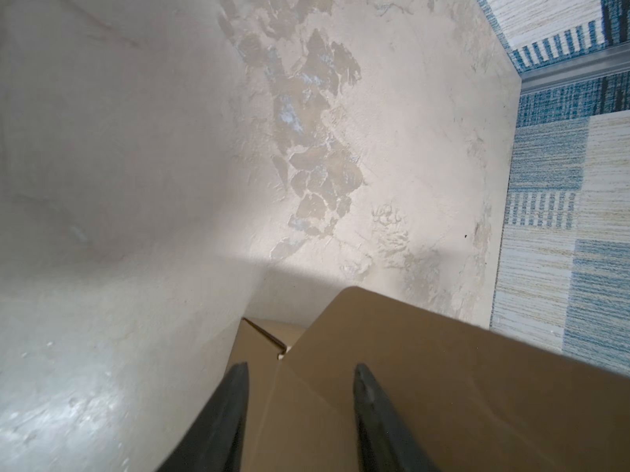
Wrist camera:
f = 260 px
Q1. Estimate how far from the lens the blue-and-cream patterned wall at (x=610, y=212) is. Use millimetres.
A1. About 482 millimetres.

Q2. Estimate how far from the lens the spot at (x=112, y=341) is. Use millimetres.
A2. About 127 millimetres.

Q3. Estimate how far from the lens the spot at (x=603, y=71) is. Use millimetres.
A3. About 491 millimetres.

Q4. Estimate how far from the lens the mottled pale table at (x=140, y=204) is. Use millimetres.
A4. About 129 millimetres.

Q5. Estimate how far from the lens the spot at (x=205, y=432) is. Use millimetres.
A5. About 65 millimetres.

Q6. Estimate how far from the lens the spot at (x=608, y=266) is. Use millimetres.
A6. About 481 millimetres.

